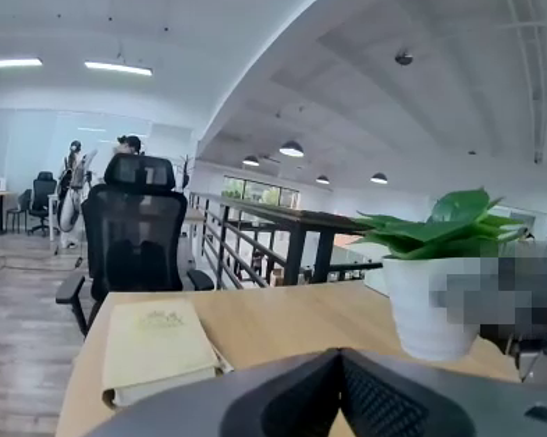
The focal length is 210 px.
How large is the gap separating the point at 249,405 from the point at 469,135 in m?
5.965

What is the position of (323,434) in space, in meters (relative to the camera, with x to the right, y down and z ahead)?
(0.016, 0.098, 0.065)

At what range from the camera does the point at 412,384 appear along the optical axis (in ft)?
0.155

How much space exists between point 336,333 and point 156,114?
549.9cm

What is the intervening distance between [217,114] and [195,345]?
338.0cm

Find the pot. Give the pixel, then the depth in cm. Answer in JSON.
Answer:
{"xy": [432, 299], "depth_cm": 12.7}

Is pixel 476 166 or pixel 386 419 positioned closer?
pixel 386 419

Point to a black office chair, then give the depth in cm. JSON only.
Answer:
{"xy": [137, 235], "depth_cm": 106.6}

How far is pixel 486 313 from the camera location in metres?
0.087

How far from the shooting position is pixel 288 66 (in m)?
3.555

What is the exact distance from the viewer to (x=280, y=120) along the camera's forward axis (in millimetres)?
5662

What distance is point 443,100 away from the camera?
289.8cm

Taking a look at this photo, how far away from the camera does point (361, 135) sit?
5.380 metres

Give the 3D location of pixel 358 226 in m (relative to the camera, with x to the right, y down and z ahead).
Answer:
(0.397, 0.031, 0.934)

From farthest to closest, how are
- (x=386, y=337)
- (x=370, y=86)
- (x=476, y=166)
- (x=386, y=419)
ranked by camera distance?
(x=476, y=166) → (x=370, y=86) → (x=386, y=337) → (x=386, y=419)

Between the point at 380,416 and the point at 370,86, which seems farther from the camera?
the point at 370,86

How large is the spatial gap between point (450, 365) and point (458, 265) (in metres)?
0.391

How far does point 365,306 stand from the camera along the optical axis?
57.6 centimetres

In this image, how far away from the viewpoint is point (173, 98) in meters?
4.387
